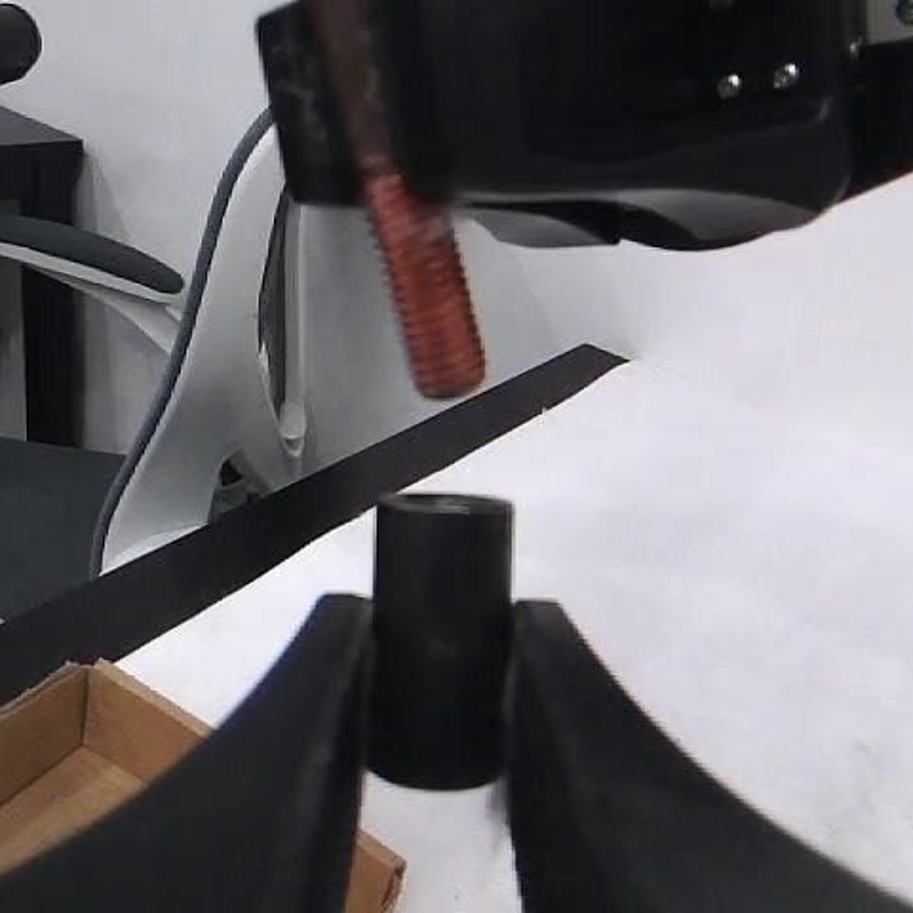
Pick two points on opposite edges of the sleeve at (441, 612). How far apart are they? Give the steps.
Physical span ≈ 3.4 cm
Opposite edges: (437, 790), (445, 493)
Span in the image = √((445 - 437)² + (790 - 493)²) = 297 px
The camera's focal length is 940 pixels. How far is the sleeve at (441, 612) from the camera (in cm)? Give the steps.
Depth = focal length × physical span / span in the image = 940 × 3.4 / 297 = 10.8 cm
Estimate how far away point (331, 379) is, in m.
1.047
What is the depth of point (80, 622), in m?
0.445
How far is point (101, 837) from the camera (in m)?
0.066
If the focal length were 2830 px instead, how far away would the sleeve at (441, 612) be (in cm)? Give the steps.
Depth = focal length × physical span / span in the image = 2830 × 3.4 / 297 = 32.4 cm
